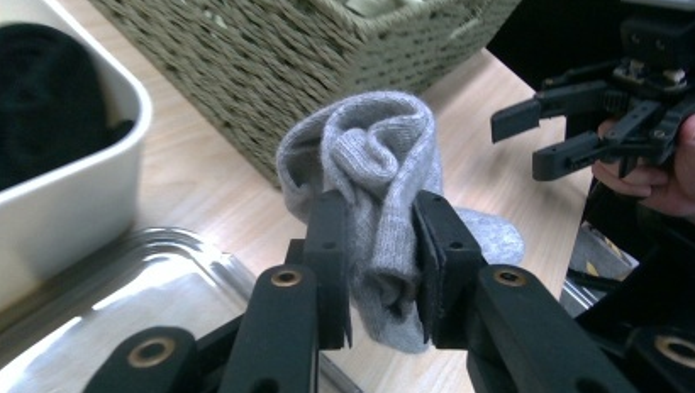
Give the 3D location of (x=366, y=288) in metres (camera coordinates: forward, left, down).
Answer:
(0.089, -0.005, 0.022)

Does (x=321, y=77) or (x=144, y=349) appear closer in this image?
(x=144, y=349)

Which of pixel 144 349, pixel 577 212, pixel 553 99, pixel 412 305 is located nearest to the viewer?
pixel 144 349

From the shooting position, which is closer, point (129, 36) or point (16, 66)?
point (16, 66)

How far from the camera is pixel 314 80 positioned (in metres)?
0.17

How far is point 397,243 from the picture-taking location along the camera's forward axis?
7.8 cm

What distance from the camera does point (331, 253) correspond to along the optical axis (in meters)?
0.07

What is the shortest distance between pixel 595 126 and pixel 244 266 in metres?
0.29

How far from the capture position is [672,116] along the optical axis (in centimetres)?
24.1

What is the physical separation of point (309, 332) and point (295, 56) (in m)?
0.14

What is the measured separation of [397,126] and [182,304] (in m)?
0.14

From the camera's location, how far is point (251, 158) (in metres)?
0.23

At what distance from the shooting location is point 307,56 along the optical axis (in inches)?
6.58

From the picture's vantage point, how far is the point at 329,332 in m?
0.08

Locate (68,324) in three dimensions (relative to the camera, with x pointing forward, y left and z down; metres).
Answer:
(0.151, 0.117, 0.054)

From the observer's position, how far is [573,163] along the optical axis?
10.43 inches

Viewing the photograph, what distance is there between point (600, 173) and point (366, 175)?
1.002ft
